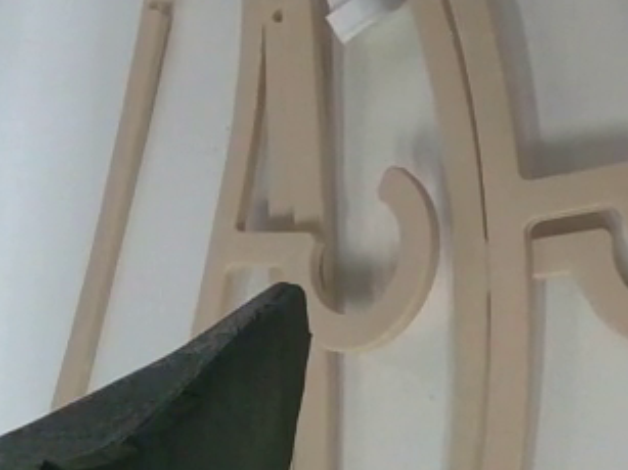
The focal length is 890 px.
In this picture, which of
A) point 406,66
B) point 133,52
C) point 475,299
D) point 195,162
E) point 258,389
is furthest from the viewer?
point 133,52

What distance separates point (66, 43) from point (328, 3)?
213 mm

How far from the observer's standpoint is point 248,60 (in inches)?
18.12

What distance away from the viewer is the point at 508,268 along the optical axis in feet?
1.116

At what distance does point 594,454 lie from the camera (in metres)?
0.312

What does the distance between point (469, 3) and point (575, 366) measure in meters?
0.164

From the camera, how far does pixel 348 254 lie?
40.1 centimetres

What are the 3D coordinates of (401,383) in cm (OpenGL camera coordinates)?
(3.8, -6.2, -37.1)

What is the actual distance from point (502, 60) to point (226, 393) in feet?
0.945

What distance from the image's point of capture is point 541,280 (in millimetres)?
340

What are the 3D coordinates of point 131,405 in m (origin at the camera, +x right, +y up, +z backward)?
(-0.018, -0.018, -0.099)

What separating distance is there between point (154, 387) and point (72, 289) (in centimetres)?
42.7

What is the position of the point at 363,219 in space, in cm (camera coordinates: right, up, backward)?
(2.3, 0.7, -40.1)

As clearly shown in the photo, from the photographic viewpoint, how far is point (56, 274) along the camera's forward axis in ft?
1.734

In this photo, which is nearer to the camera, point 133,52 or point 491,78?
point 491,78

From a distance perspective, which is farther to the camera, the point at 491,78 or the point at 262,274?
the point at 262,274

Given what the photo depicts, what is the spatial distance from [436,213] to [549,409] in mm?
93

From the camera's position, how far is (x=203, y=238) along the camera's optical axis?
465 mm

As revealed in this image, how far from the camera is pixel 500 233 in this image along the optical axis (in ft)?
1.134

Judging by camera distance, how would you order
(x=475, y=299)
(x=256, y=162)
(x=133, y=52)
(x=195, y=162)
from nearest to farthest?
(x=475, y=299), (x=256, y=162), (x=195, y=162), (x=133, y=52)

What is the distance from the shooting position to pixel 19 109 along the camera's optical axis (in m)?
0.592
